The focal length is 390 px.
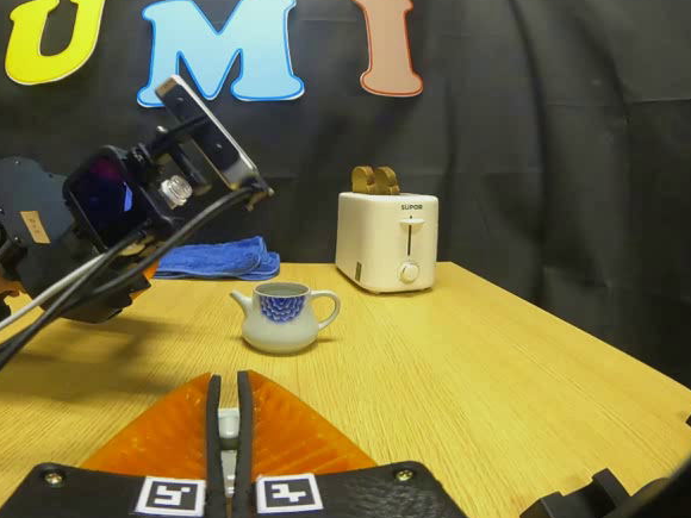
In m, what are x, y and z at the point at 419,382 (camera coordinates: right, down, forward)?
(0.074, 0.126, 0.329)

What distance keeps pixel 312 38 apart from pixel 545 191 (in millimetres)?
629

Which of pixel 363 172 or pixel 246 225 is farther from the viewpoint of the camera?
pixel 246 225

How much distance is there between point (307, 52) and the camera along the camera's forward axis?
697 mm

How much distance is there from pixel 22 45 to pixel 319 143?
77.6 centimetres

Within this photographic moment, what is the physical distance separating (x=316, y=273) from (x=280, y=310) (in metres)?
0.360

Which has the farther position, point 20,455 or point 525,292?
point 525,292

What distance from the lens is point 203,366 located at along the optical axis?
0.337 metres

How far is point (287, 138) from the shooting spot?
2.399ft

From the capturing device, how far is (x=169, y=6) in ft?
1.979

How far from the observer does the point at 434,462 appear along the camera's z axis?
21.6 cm

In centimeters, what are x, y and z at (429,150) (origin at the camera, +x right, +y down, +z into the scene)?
(19.8, -25.9, 80.7)

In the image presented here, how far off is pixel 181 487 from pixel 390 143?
2.631ft

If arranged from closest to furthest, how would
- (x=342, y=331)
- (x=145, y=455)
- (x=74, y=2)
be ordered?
(x=145, y=455), (x=342, y=331), (x=74, y=2)

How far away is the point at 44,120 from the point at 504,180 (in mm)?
1047

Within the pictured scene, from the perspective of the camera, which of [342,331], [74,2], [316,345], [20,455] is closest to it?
[20,455]

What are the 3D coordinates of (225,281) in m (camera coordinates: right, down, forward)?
(-0.205, 0.047, 0.637)

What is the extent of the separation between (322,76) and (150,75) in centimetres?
36.9

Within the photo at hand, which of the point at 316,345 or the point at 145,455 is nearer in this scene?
the point at 145,455

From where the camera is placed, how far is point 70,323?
37.1 cm

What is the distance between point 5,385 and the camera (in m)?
0.213

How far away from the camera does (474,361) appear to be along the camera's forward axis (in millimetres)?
370

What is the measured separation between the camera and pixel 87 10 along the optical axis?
54.5 centimetres
